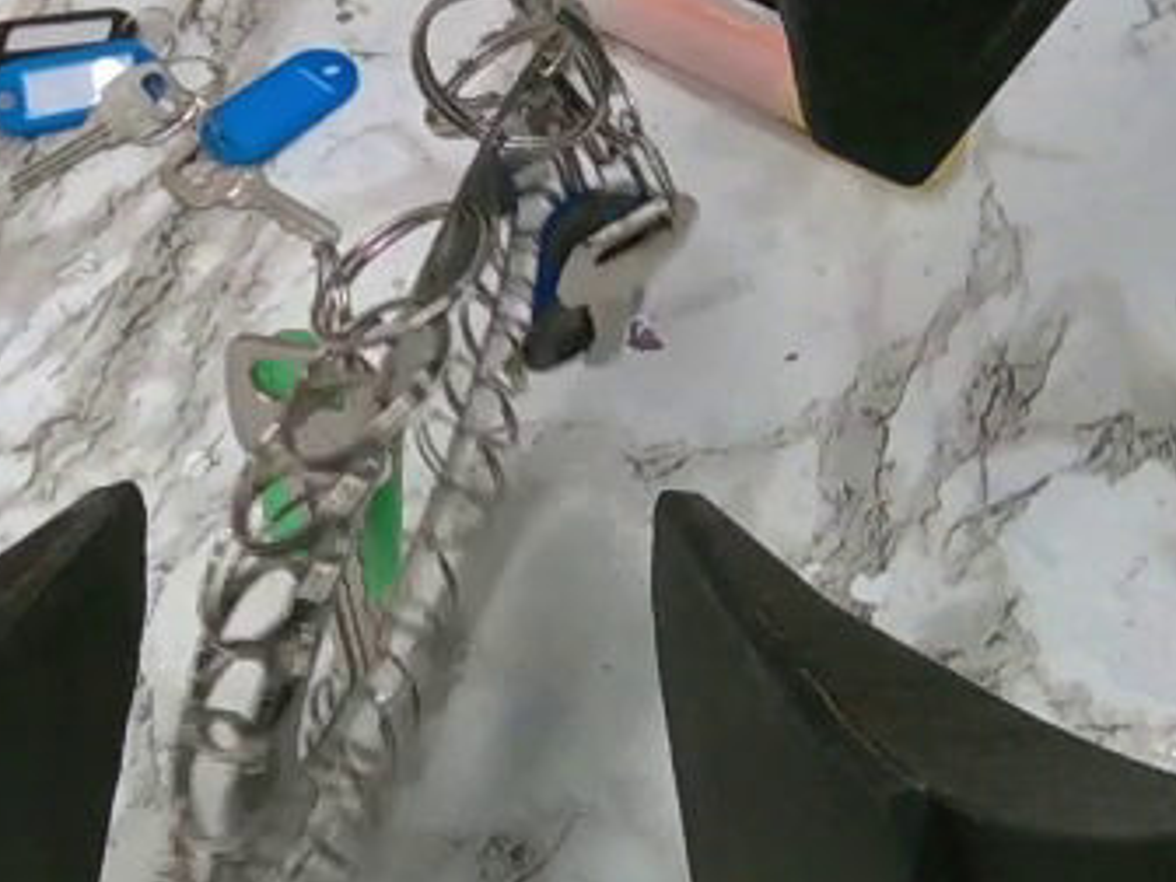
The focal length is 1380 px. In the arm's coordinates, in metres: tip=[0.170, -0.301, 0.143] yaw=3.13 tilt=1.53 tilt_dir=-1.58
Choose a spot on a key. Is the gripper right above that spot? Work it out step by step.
Key: at (204, 183)
Where the gripper would land: (475, 879)
Gap right in the image: about -0.067 m
Gap up in the image: about 0.173 m
Image right, in the arm's axes = (cos(yaw), sin(yaw)) = (cos(3.13), sin(3.13)) = (-1.000, 0.012)
Image up, in the arm's axes = (-sin(yaw), cos(yaw)) = (-0.012, -1.000)
Move = gap right * image right + gap up * image up = -0.067 * (-1.000, 0.012) + 0.173 * (-0.012, -1.000) = (0.065, -0.174) m
Goal = tip + move = (0.170, -0.301) + (0.065, -0.174) = (0.235, -0.475) m
Length of the move = sqrt(0.065^2 + (-0.174)^2) = 0.186 m
Lined up (within 0.02 m)? 0.186 >= 0.02, so no
